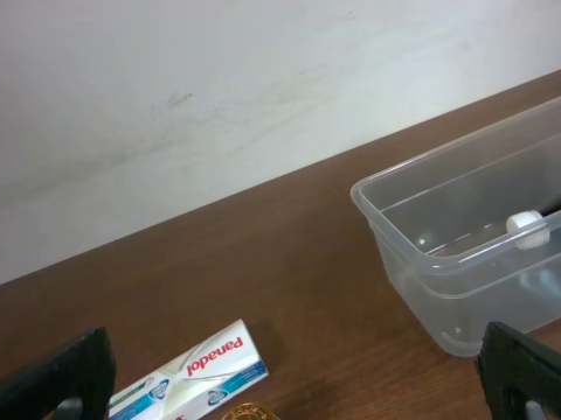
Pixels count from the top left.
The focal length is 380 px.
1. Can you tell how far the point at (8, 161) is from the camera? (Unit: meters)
0.560 m
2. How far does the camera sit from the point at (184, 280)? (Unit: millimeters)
465 mm
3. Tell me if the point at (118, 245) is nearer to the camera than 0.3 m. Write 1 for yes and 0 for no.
0
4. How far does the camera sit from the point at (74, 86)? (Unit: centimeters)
53.1 cm
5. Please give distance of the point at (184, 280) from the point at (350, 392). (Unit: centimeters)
26.4 cm
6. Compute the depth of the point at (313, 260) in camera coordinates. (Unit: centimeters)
41.0 cm
